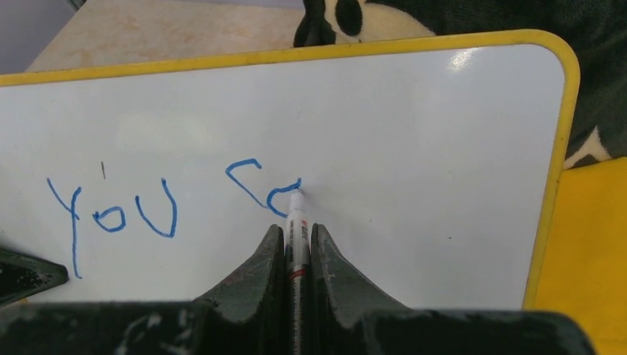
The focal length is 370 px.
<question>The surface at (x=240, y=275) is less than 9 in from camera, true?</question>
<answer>yes</answer>
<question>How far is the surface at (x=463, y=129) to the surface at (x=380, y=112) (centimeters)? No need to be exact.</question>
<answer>4 cm</answer>
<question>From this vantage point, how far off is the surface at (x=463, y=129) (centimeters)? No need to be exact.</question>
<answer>18 cm</answer>
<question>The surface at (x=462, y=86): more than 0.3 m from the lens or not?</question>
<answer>no</answer>
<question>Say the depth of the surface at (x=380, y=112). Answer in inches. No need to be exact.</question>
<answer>7 in</answer>
